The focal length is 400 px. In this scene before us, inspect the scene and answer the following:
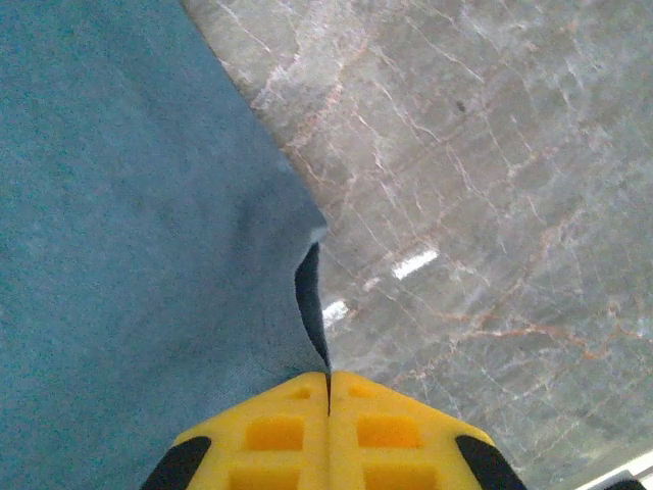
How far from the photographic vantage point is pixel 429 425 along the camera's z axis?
0.221 feet

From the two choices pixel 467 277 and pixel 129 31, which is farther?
pixel 467 277

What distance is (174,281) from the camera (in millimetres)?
179

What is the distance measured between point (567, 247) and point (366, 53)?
0.446 ft

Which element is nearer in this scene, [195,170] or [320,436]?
[320,436]

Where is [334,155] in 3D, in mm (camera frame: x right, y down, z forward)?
(1, -37, 172)

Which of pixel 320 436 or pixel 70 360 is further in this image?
pixel 70 360

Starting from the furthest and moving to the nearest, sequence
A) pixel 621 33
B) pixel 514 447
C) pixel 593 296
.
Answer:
pixel 514 447 → pixel 593 296 → pixel 621 33

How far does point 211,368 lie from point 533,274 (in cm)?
16.6

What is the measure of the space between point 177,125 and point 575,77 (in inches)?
6.73

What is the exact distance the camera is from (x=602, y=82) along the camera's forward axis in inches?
6.86

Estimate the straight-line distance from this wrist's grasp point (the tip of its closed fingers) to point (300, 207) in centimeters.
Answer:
9.5

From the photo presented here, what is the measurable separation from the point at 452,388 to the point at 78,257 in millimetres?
197

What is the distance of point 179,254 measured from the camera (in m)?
0.17

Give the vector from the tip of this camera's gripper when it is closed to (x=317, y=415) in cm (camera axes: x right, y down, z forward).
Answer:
(-0.3, -0.4, -2.3)

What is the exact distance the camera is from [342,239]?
0.18 meters

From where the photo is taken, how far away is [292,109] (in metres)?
0.16

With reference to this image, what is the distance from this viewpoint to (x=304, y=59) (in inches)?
6.25

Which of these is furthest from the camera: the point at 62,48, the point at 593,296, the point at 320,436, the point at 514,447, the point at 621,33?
the point at 514,447

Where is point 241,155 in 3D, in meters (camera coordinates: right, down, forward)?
(-0.037, -0.036, 0.165)

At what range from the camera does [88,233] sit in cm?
16.9

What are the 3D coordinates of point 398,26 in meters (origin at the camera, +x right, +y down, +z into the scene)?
(0.027, -0.086, 0.159)

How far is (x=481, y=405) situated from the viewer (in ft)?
0.73

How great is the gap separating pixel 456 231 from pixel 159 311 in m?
0.14

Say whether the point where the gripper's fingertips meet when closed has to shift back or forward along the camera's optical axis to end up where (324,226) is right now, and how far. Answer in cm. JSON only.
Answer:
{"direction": "forward", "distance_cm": 8.4}

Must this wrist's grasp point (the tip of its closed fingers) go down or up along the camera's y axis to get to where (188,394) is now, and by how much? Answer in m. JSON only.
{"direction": "down", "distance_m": 0.041}

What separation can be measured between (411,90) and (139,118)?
0.11m
